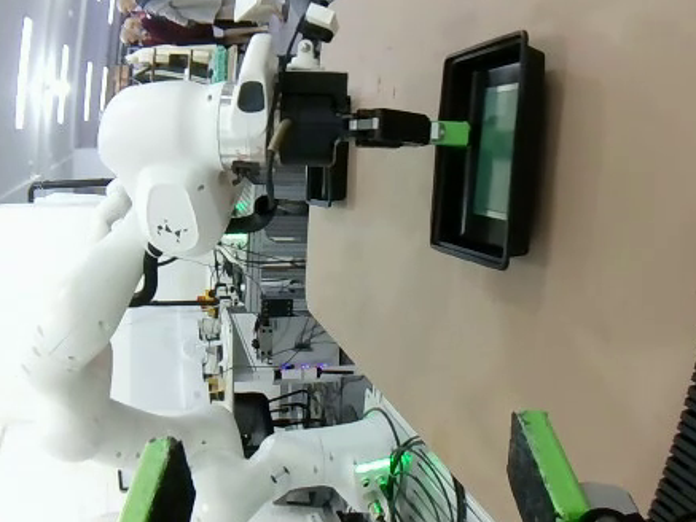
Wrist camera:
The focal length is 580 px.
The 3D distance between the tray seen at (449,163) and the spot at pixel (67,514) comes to 155 inches.
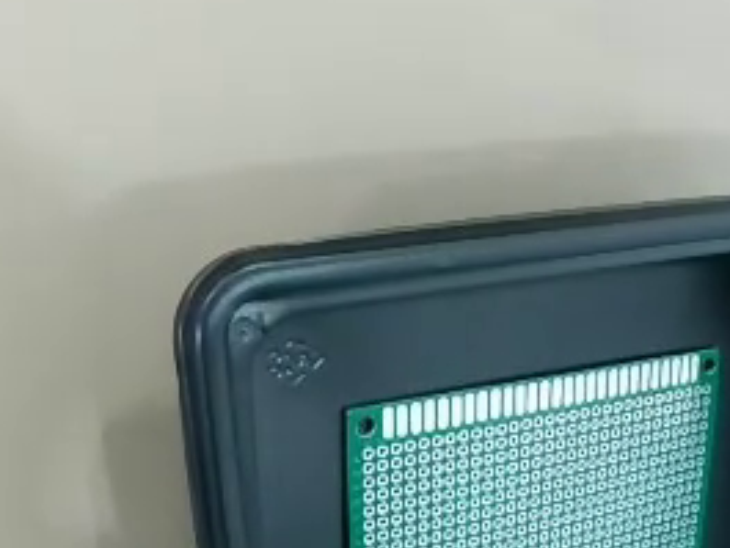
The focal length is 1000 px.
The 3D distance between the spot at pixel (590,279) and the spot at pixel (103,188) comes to 3 inches.
